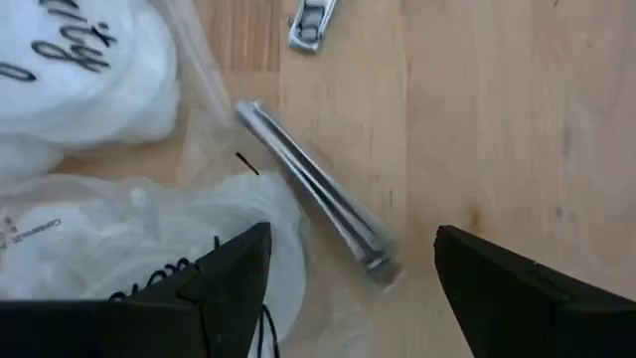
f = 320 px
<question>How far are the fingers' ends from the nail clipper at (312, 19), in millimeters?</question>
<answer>81 mm</answer>
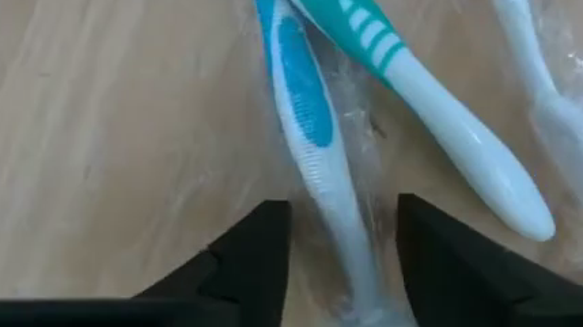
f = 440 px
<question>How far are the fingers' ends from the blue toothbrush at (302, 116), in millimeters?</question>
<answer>37 mm</answer>
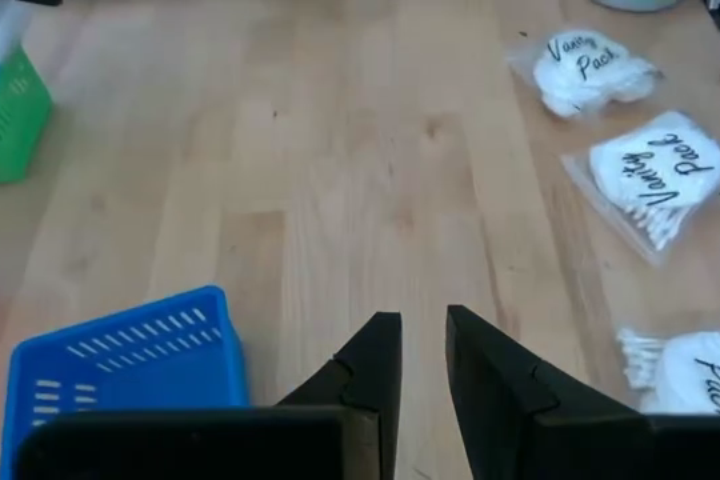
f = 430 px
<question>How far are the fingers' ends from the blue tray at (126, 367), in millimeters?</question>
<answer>237 mm</answer>
